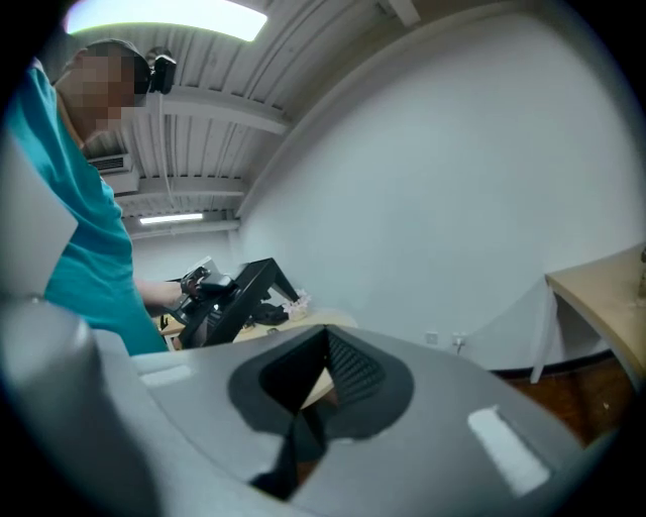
In this image, the depth of the spot at (x=341, y=231) is roughly 1.30 m.
Depth-wise, the spot at (x=237, y=255) exceeds the spot at (x=377, y=314) by 2.40 m.
In camera coordinates, the spot at (x=189, y=207) has a depth of 2.77 m.
The spot at (x=329, y=216) sits 1.37 m from the camera.
Comparing how far the spot at (x=414, y=328) and the spot at (x=210, y=164) are from the camera, the farther is the spot at (x=210, y=164).
